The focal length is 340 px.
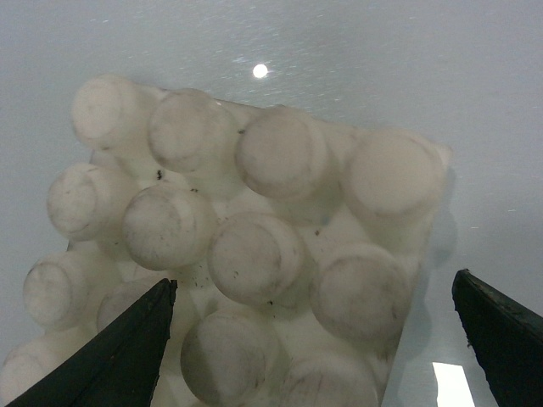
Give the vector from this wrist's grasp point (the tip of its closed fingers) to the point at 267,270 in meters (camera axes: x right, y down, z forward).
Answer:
(-0.009, -0.005, -0.007)

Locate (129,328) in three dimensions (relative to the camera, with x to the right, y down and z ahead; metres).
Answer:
(-0.033, 0.028, 0.076)

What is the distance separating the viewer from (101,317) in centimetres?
11.1

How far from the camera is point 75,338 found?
117 millimetres

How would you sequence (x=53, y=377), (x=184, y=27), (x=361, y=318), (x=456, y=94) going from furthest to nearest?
1. (x=184, y=27)
2. (x=456, y=94)
3. (x=361, y=318)
4. (x=53, y=377)

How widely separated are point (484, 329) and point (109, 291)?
0.12 m

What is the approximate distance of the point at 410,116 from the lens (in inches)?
4.54

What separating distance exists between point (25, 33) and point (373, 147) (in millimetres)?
181

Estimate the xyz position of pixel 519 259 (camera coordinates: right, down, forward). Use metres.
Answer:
(0.077, 0.016, 0.104)

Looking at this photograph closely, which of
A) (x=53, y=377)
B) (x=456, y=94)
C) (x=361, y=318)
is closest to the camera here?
(x=53, y=377)

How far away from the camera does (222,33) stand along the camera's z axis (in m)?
0.14

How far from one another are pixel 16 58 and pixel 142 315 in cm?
16.3

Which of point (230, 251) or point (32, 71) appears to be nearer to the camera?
point (230, 251)

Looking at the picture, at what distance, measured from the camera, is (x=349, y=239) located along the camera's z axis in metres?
0.10

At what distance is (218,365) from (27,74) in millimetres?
167

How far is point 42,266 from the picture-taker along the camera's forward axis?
0.12 metres

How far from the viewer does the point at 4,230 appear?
0.16 m

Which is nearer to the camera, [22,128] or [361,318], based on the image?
[361,318]

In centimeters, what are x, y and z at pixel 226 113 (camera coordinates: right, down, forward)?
(-1.4, -3.0, 10.7)

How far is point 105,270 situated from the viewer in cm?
12.2

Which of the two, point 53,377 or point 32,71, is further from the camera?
point 32,71

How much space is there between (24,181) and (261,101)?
0.393 feet

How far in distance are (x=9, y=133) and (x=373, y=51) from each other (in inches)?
6.73

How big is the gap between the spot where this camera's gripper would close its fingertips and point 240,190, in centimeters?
3.4

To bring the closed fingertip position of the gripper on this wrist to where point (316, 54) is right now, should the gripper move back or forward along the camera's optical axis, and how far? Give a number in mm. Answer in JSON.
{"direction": "forward", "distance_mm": 25}

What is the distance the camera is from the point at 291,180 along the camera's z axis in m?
0.09

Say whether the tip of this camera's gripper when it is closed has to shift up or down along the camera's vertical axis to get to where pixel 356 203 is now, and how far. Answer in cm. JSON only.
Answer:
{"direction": "up", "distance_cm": 2.3}
